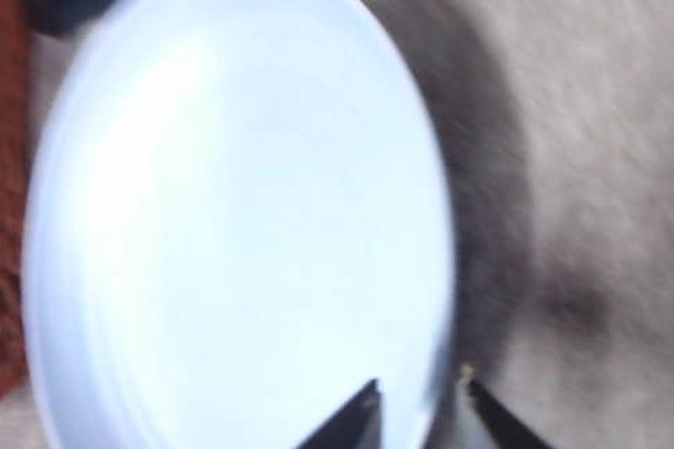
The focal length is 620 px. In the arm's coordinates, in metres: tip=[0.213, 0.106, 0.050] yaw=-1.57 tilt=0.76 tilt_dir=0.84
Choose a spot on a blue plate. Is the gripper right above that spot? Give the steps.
Blue plate: at (231, 223)
Where the gripper would land: (521, 407)
Offset right in the image ≈ -0.102 m
Offset up in the image ≈ 0.056 m
Image right, in the arm's axes = (cos(yaw), sin(yaw)) = (cos(-1.57), sin(-1.57)) = (0.001, -1.000)
Image up, in the arm's axes = (-sin(yaw), cos(yaw)) = (1.000, 0.001)
Move = offset right · image right + offset up · image up = -0.102 · (0.001, -1.000) + 0.056 · (1.000, 0.001) = (0.056, 0.102) m
New position = tip + move = (0.213, 0.106) + (0.056, 0.102) = (0.269, 0.208) m
Distance to move = √(0.056² + 0.102²) = 0.116 m
Lined up (within 0.02 m)? 0.116 ≥ 0.02, so no
